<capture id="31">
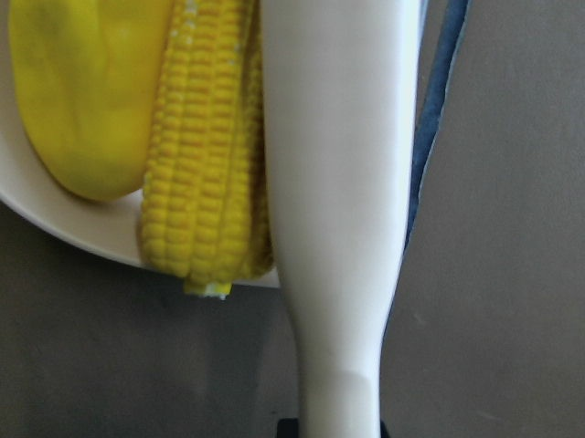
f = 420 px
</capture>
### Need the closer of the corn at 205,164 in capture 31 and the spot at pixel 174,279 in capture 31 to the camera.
the corn at 205,164 in capture 31

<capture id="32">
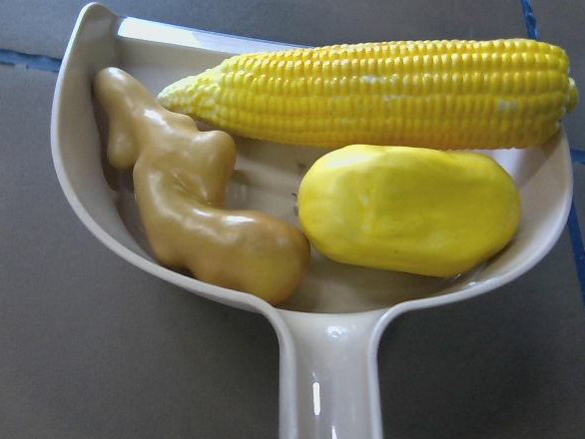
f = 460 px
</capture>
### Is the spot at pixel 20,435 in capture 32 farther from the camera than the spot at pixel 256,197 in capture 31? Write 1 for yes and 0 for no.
1

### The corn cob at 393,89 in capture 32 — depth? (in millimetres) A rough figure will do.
approx. 187 mm

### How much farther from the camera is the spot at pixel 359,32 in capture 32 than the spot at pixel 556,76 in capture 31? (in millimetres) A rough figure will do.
145 mm

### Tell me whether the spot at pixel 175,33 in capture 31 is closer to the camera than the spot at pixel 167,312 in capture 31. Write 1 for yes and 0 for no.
1

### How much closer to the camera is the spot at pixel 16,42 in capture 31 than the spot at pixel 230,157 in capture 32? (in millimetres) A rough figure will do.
65 mm

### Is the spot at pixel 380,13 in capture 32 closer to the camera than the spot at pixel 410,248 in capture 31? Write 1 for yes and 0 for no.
0

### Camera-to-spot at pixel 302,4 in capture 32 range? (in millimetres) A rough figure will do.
approx. 321 mm

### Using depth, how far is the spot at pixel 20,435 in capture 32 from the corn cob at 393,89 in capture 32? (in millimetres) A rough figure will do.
approx. 213 mm

